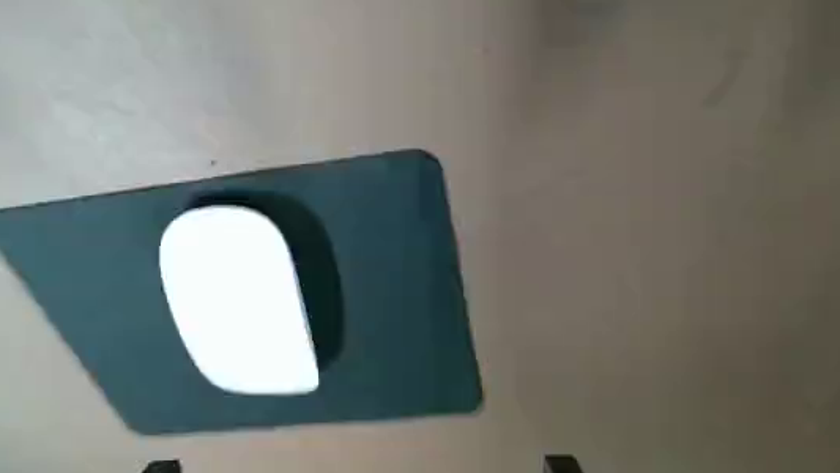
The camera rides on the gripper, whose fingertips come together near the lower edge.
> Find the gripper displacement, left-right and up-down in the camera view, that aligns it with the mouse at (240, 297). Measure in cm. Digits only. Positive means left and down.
+6.2, -2.1
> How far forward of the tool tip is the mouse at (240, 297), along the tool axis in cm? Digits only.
11.3
